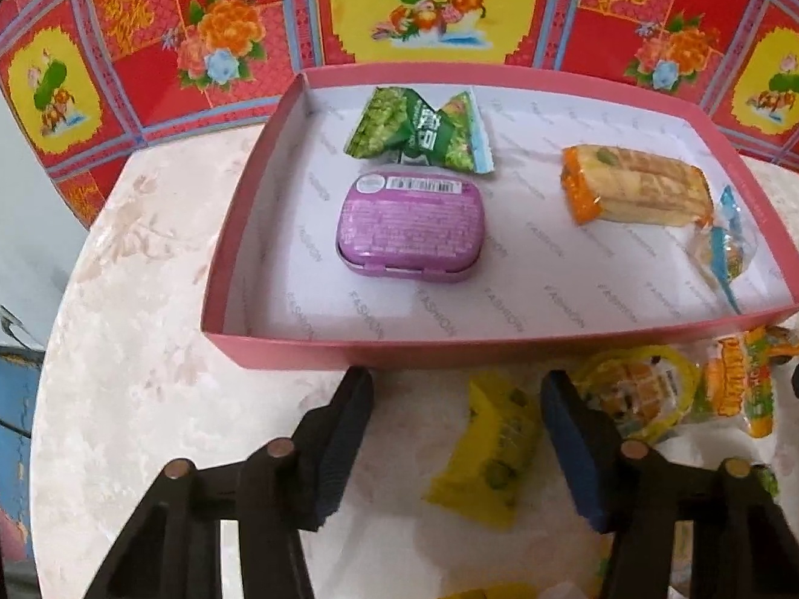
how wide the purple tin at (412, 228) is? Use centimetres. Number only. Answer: 6
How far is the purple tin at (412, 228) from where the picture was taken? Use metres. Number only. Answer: 0.14
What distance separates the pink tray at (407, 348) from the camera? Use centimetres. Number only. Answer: 11
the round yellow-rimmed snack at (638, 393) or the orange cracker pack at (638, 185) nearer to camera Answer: round yellow-rimmed snack
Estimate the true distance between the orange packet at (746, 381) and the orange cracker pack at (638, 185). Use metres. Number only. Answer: 0.11
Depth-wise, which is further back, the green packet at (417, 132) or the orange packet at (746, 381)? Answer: green packet
